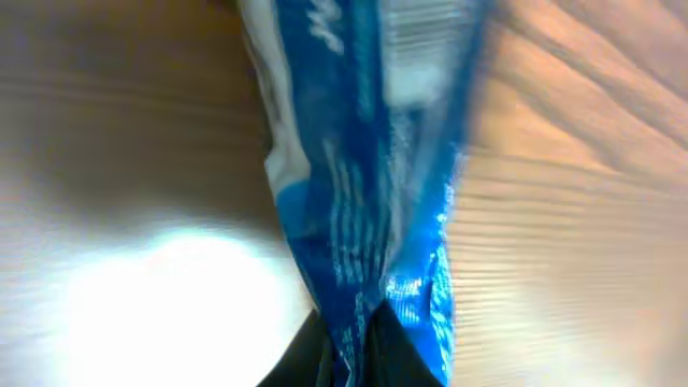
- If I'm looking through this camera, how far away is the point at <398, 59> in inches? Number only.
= 3.6
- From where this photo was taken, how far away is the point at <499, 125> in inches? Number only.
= 4.5
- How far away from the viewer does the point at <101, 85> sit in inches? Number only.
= 2.9
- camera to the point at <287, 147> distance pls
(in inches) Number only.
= 3.5
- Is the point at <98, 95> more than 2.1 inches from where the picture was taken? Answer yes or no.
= yes
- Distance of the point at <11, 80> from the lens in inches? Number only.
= 2.7
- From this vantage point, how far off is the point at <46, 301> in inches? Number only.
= 3.5
